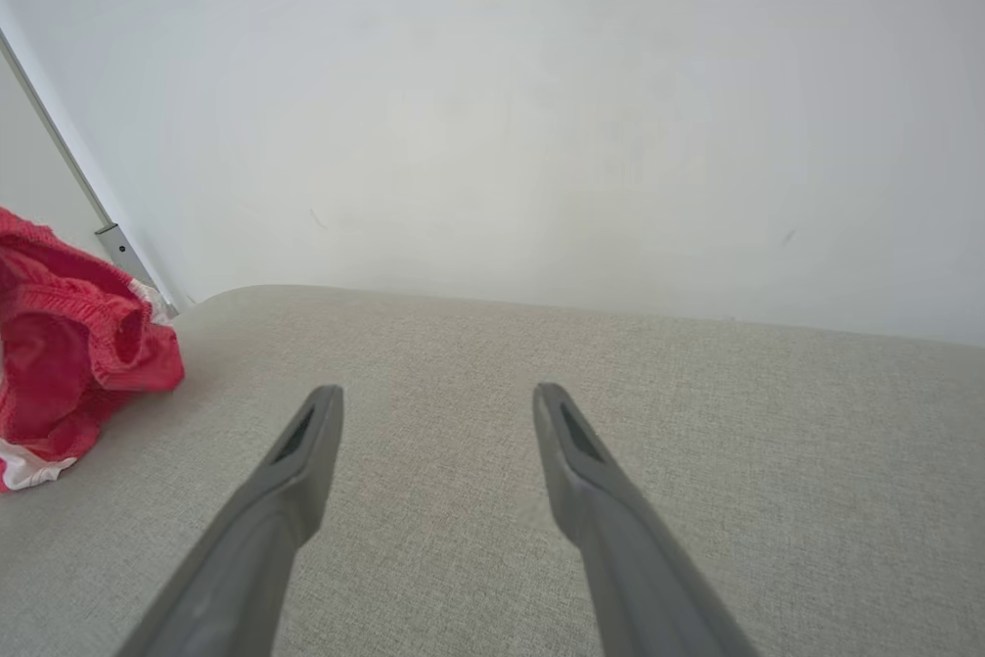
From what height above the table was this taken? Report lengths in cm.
About 20.8 cm
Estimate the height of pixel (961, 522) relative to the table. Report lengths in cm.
About 0.0 cm
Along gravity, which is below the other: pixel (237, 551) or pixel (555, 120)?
Pixel (555, 120)
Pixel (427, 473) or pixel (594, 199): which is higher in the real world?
Pixel (594, 199)
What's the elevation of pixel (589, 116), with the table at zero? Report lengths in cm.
About 11.1 cm
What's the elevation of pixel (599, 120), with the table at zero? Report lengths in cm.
About 10.6 cm
